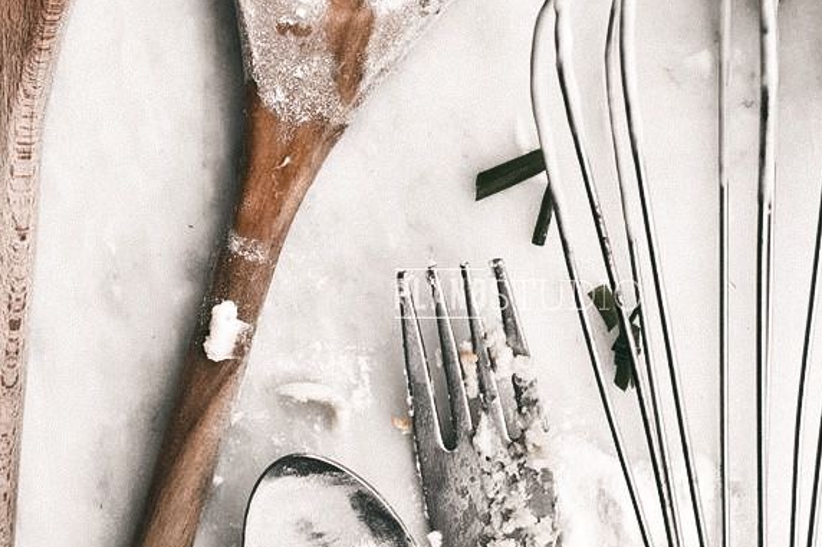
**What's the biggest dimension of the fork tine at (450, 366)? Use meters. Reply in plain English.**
It comes to about 0.033 meters.

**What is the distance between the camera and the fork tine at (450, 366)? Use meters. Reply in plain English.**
Around 0.315 meters.

